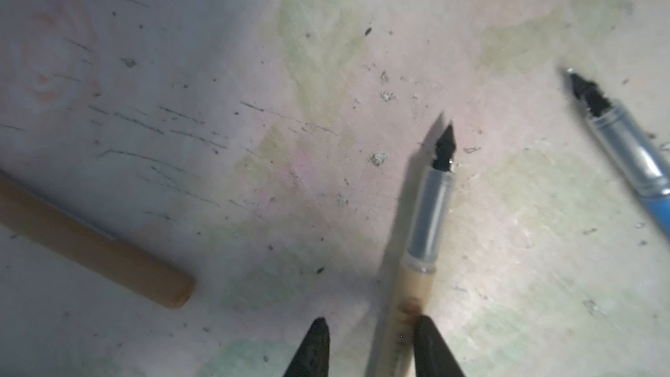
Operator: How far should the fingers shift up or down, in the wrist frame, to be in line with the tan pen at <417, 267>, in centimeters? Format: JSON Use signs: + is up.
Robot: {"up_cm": 1.2}
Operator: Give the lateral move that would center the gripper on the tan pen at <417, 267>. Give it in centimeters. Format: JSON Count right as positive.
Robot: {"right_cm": 1.7}
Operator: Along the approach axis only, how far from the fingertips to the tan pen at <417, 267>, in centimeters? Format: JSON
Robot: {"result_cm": 1.3}
